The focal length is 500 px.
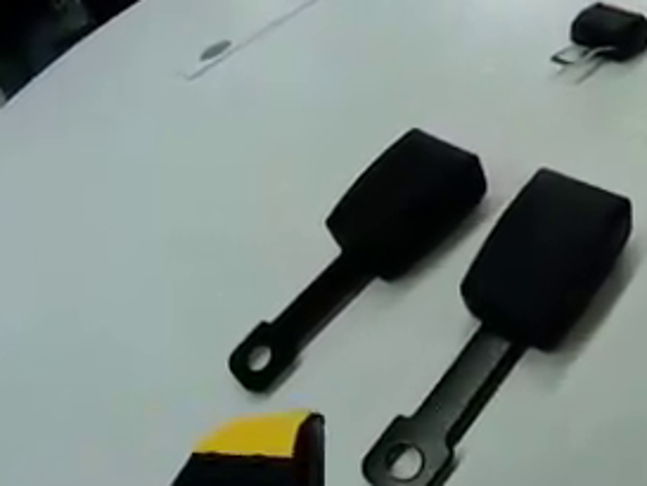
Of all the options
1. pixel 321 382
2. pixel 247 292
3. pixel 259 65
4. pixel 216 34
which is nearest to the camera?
pixel 321 382

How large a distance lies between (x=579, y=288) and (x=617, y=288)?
33mm

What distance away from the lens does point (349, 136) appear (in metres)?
0.334

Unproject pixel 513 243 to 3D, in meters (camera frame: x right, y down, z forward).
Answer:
(0.078, 0.001, 0.198)

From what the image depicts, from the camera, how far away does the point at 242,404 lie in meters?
0.235

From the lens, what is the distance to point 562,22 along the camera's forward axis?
1.148 feet

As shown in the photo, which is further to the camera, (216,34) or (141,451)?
(216,34)

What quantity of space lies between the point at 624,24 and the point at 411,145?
196mm

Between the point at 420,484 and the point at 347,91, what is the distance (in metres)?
0.284

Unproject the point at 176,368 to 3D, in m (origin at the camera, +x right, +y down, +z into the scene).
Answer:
(-0.084, 0.067, 0.263)

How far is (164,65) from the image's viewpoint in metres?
0.544

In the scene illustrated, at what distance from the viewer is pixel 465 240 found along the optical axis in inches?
9.67

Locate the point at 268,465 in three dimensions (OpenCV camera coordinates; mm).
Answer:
(-14, 43, 93)

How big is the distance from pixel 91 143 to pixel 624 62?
499mm

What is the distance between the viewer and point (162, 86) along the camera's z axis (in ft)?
1.651

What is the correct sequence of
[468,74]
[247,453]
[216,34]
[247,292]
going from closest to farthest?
[247,453] < [247,292] < [468,74] < [216,34]

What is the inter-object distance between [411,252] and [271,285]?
0.080 meters

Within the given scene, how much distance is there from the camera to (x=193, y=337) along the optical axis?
10.68 inches

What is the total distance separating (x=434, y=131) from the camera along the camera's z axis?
1.012ft

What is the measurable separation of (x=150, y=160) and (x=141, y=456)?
24.8cm

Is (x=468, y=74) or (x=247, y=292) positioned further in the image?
(x=468, y=74)

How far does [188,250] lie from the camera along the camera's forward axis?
31.8 centimetres

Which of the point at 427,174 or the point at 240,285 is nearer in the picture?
the point at 427,174
